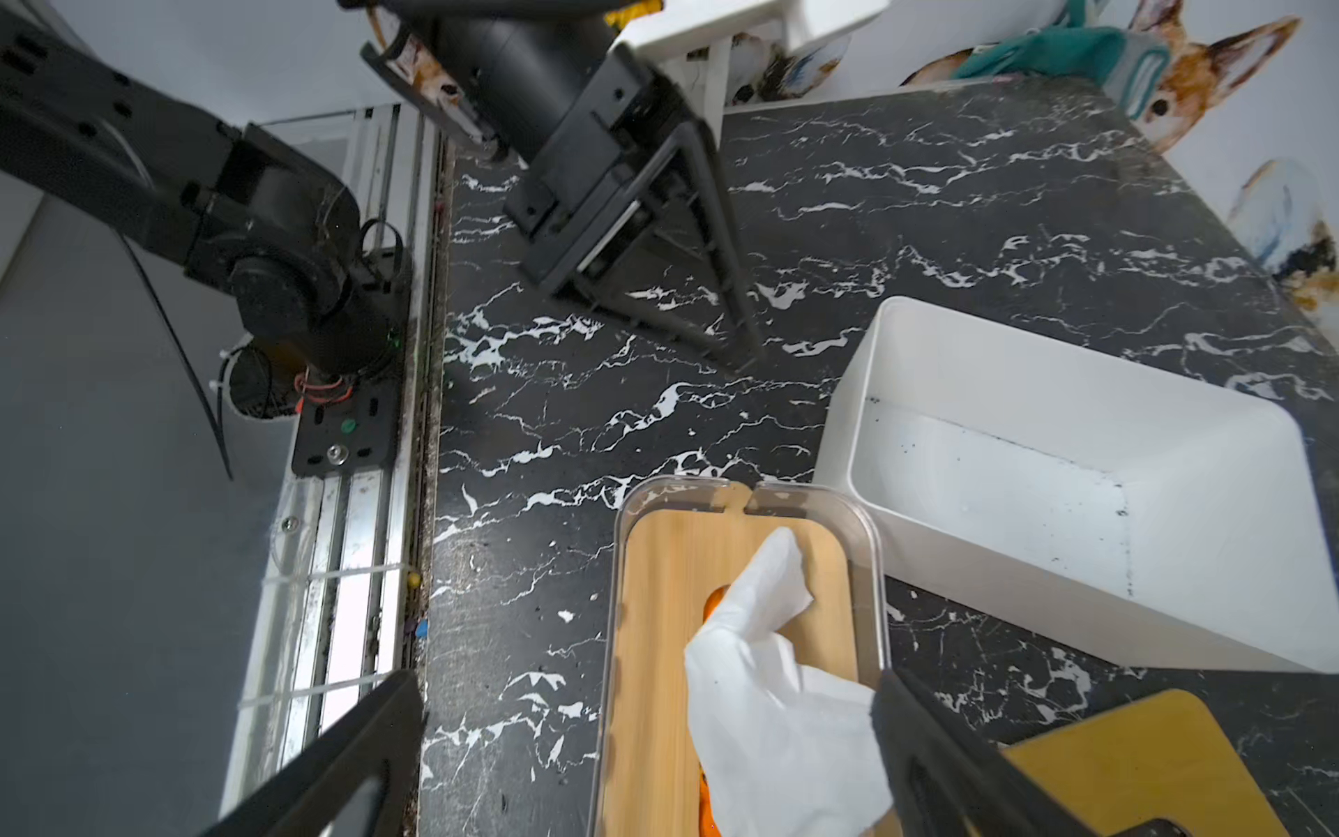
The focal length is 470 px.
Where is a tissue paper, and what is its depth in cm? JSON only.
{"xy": [778, 719], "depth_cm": 15.9}
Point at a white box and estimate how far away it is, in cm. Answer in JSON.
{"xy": [1085, 492], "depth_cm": 32.5}
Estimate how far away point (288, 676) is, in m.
0.285
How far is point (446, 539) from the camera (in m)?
0.319
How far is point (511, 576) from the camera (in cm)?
30.8
